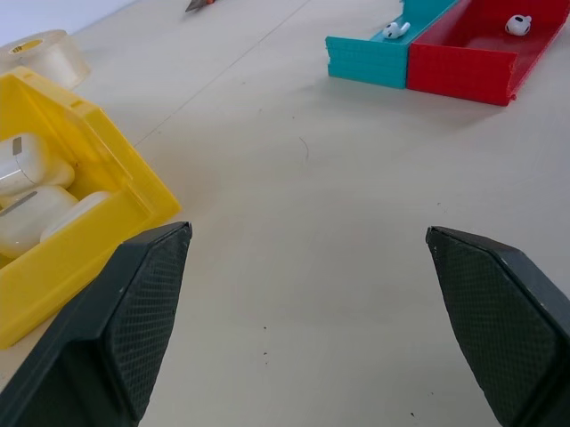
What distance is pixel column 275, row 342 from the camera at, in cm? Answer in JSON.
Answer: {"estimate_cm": 15.4}
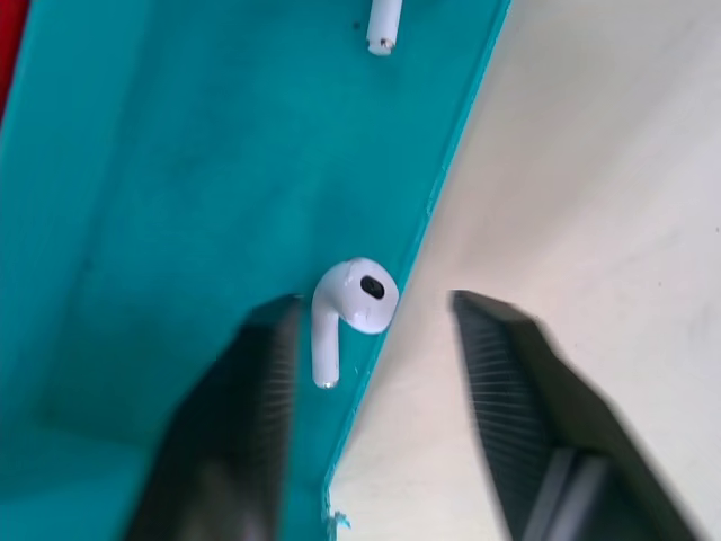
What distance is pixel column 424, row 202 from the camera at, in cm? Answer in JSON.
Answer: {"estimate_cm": 11.2}
